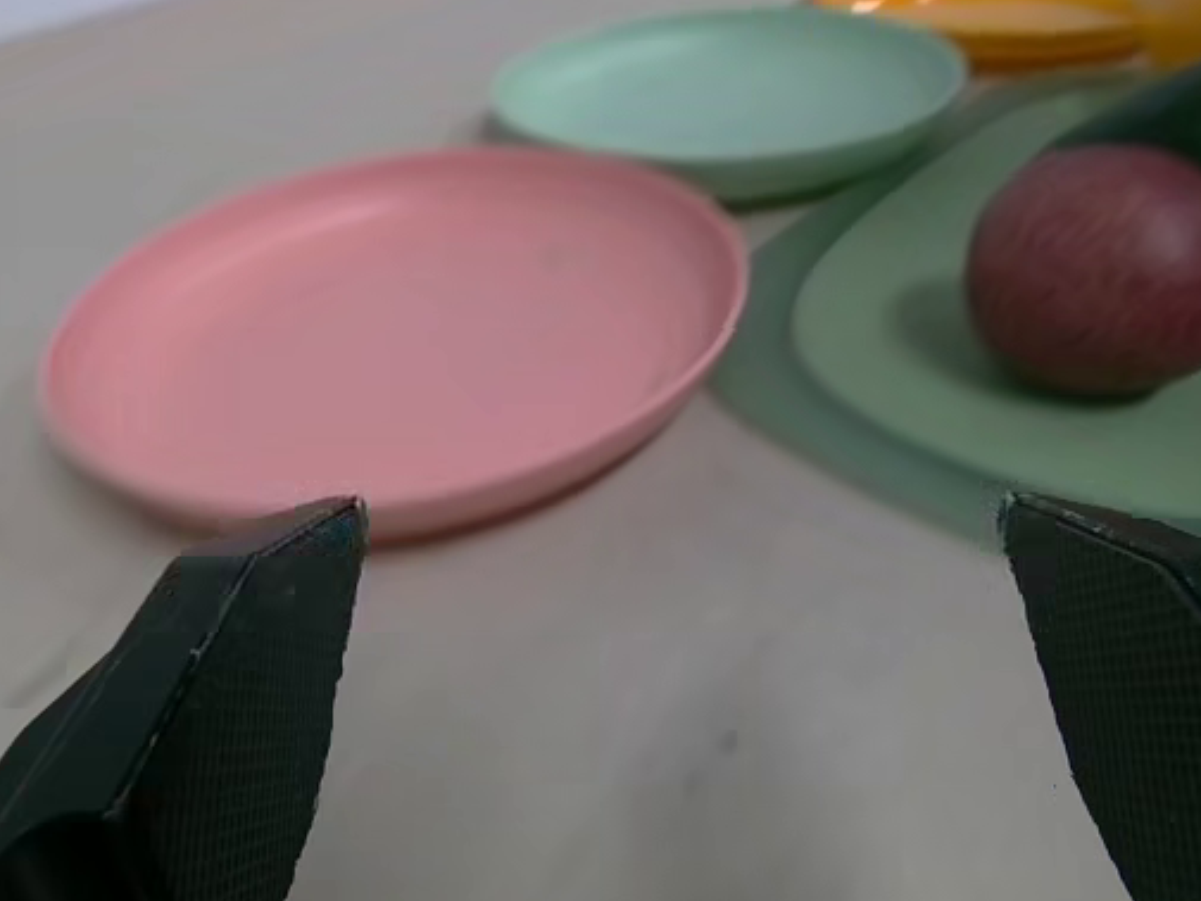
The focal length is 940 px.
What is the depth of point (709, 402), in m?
0.241
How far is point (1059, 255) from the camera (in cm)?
20.8
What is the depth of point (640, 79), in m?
0.430
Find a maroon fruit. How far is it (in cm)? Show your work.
Position in the image: (1109, 276)
Opposite edges: (1111, 146), (1111, 393)
Span in the image = 393 - 146 = 247 px
True span ≈ 5.6 cm
Distance from the camera = focal length × true span / span in the image = 940 × 5.6 / 247 = 21.3 cm
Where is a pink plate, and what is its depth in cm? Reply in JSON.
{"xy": [438, 336], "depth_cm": 27.5}
